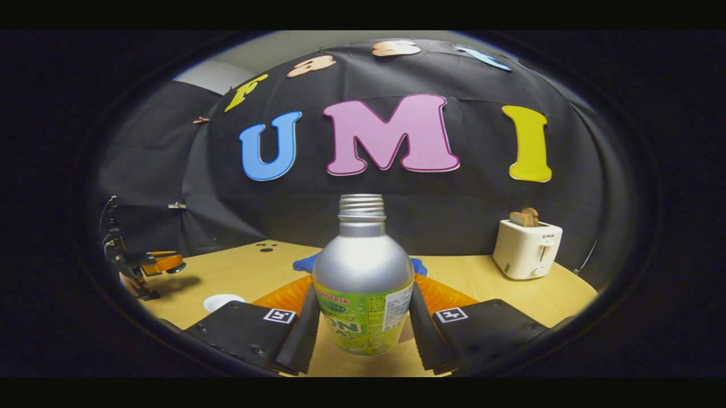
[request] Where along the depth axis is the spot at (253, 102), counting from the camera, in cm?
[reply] Around 48.0 cm
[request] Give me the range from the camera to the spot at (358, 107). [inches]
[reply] Around 18.1 in
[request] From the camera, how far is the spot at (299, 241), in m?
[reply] Around 0.664 m
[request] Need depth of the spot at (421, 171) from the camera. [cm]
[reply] Around 47.2 cm
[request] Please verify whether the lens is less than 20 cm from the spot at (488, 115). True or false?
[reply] False
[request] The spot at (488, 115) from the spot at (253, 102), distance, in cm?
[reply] Around 82.6 cm
